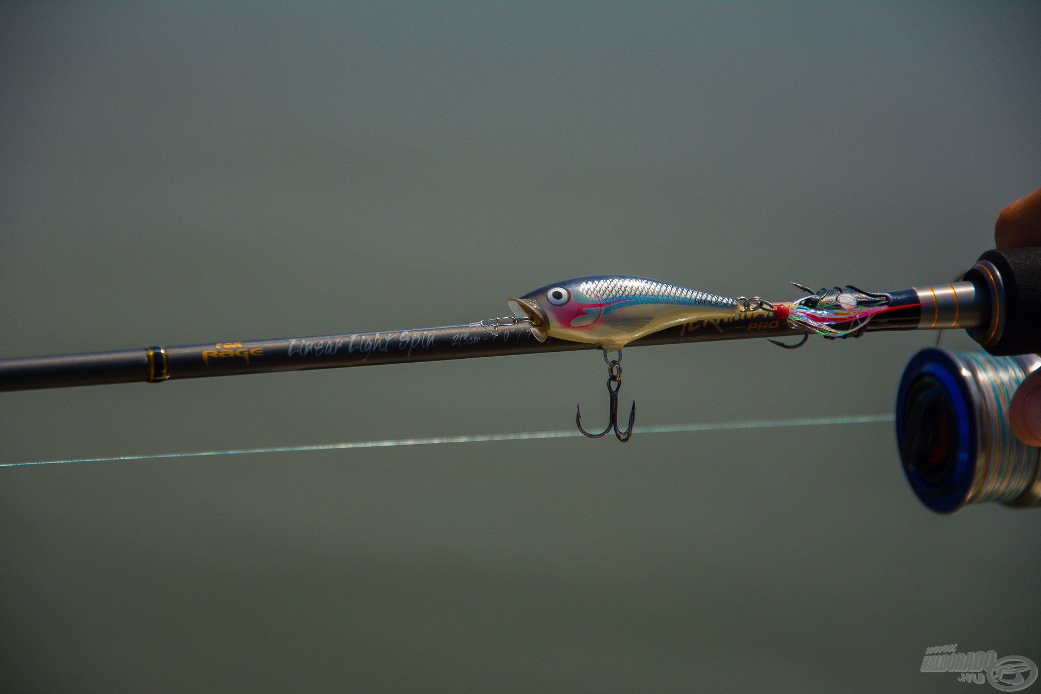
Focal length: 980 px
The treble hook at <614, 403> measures 1.7 cm across.
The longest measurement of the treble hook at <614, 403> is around 2.6 cm.
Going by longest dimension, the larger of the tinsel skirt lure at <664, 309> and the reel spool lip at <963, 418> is the tinsel skirt lure.
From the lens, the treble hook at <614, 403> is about 29.7 cm away.
